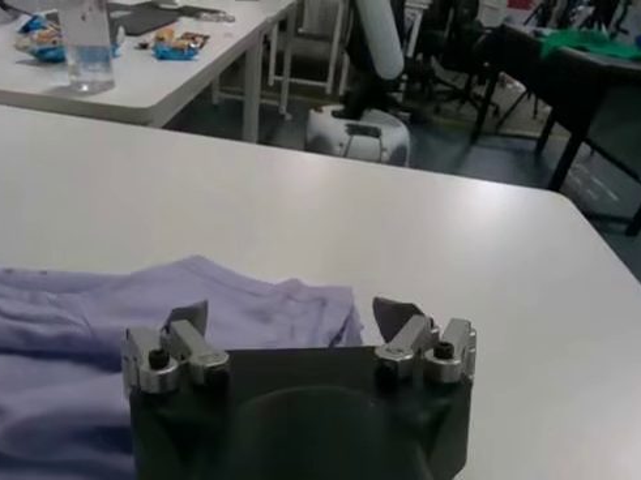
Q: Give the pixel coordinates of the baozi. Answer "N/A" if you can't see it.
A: N/A
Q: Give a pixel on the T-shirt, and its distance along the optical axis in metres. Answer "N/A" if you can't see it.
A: [76, 352], 0.27 m
